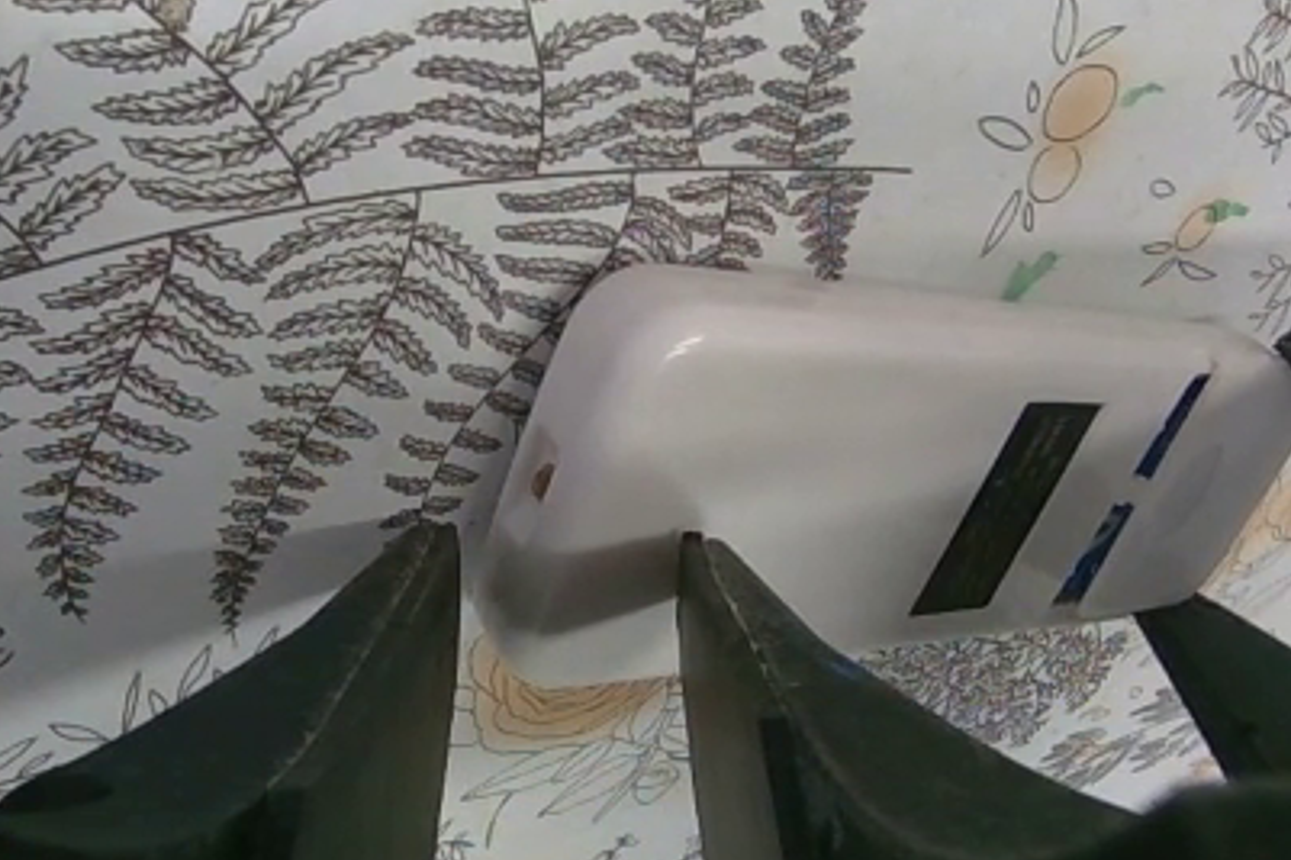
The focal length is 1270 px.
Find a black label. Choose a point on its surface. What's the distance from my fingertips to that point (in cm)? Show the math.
Where the fingertips would meet: pixel (565, 560), depth ≈ 14.9 cm
Black label: pixel (1047, 430), depth ≈ 17.1 cm
Ahead = object depth - fingertip depth = 17.1 - 14.9 = 2.2 cm
Right of the fingertips ≈ 6.5 cm
Down from the fingertips ≈ -1.5 cm
Straight-line distance = sqrt(ahead^2 + right^2 + down^2) = sqrt(2.2^2 + 6.5^2 + (-1.5)^2) = 7.0 cm
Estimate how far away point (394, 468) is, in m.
0.145
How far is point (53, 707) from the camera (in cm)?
14.1
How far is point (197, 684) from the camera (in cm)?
14.9
